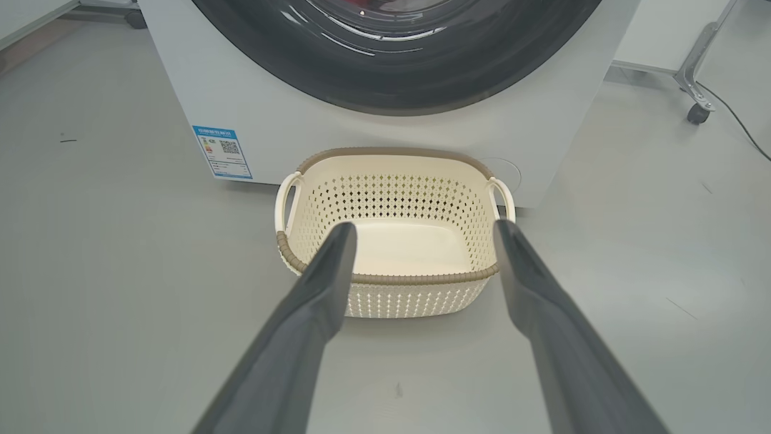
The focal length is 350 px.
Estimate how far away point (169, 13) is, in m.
0.412
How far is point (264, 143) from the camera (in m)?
0.551
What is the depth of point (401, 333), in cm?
46.3
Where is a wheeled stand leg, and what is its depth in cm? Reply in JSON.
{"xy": [685, 79], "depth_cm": 104.8}
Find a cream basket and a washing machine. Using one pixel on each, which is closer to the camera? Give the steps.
Cream basket: at (411, 193), depth ~ 57.9 cm
Washing machine: at (354, 32), depth ~ 42.1 cm
Comparison: 42.1 < 57.9
Closer: washing machine
